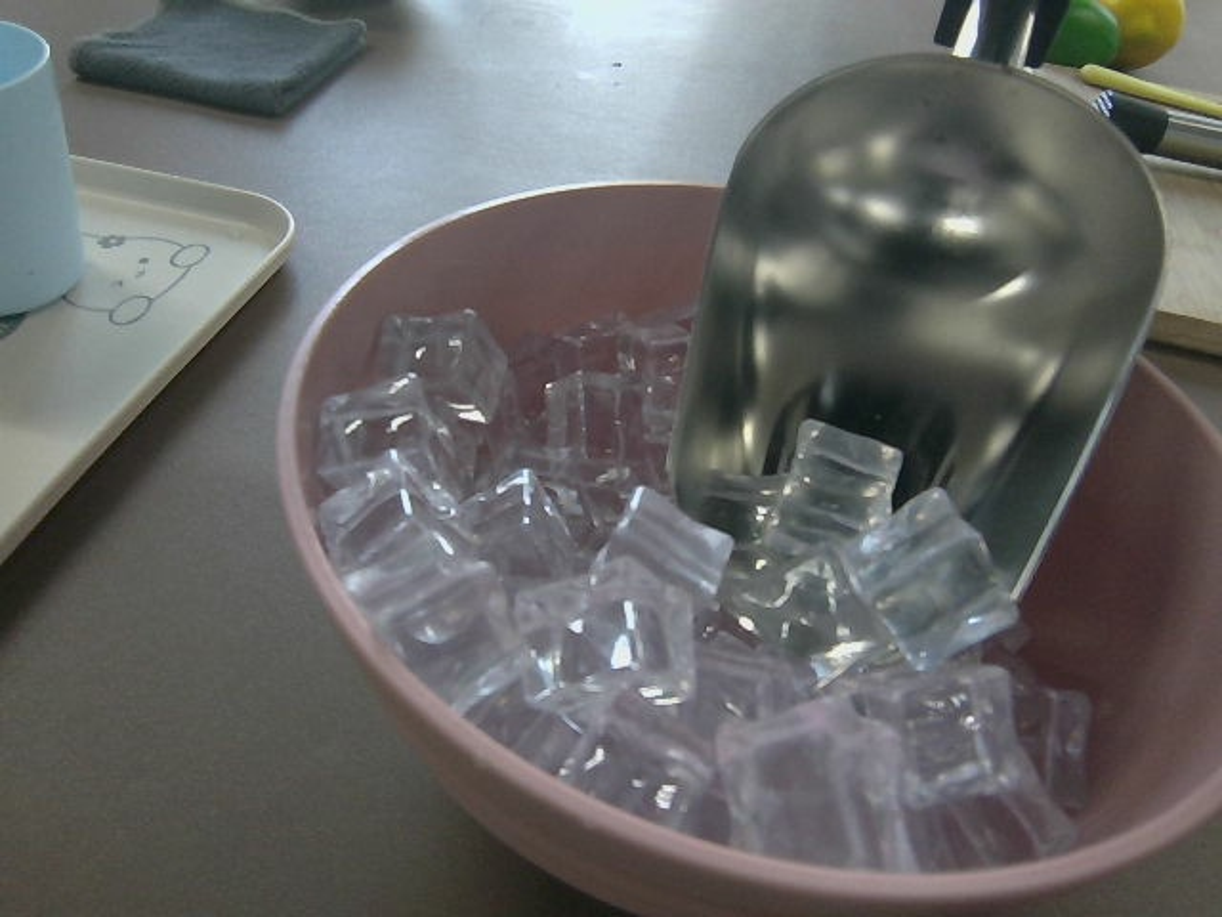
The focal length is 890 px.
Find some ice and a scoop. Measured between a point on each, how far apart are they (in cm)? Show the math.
Ice: at (842, 476), depth: about 19.6 cm
Scoop: at (936, 266), depth: about 20.3 cm
Gap across the image: about 5.3 cm
Depth gap = 20.3 - 19.6 = 0.7 cm
Distance = sqrt(gap across the image^2 + depth gap^2) = sqrt(5.3^2 + 0.7^2) = 5.3 cm
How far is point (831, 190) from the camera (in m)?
0.208
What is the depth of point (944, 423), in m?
0.202
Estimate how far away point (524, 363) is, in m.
0.247
